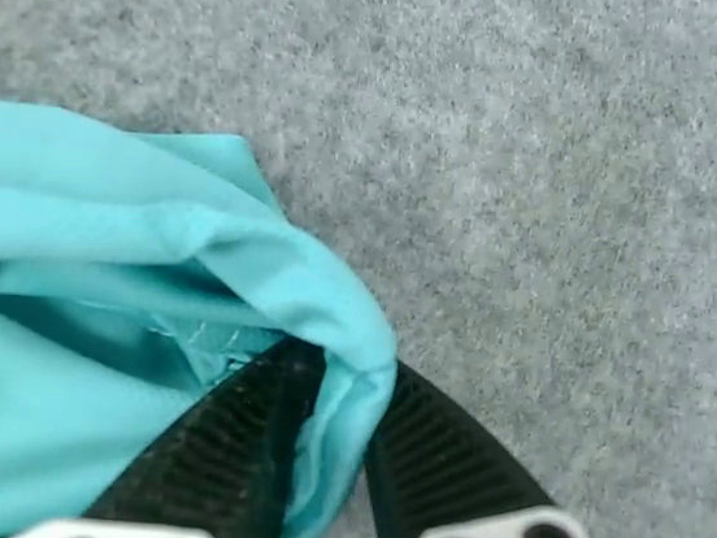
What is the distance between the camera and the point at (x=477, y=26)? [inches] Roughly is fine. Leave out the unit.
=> 6
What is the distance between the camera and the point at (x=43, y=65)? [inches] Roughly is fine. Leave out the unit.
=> 5
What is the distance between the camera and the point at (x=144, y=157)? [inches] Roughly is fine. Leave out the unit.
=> 5
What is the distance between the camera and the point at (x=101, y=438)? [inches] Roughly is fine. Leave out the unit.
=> 5
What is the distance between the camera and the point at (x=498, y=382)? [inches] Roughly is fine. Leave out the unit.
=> 6
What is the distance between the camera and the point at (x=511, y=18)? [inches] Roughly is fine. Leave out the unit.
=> 6
